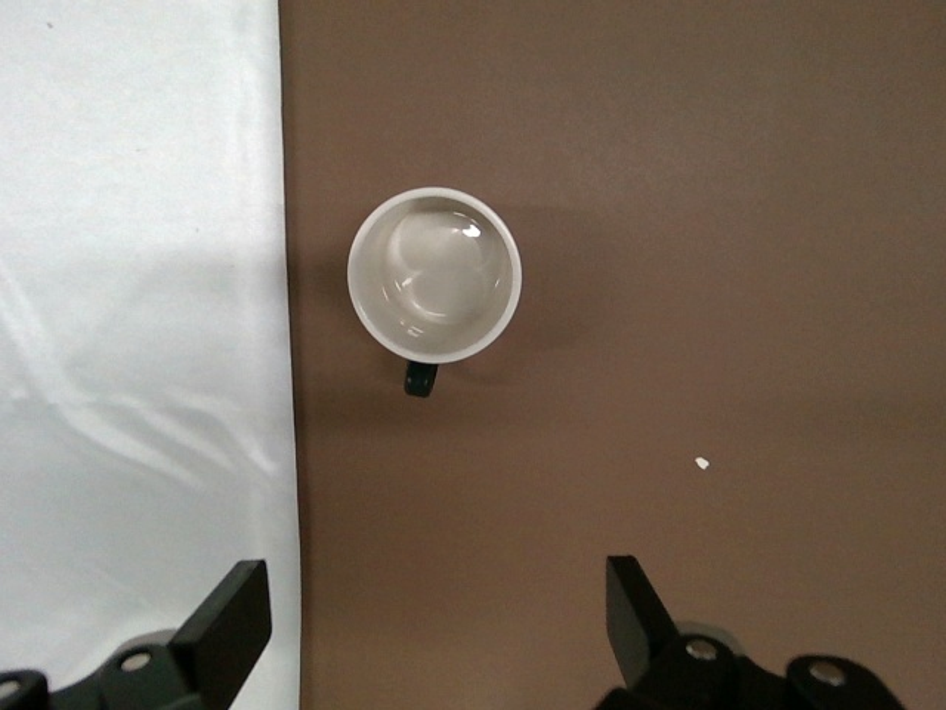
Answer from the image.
Direction to move the gripper sideways, away from the mug: right.
The sideways direction that takes the gripper away from the black handle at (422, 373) is right.
The answer for where the black handle is vertically in the image relative to the mug is down.
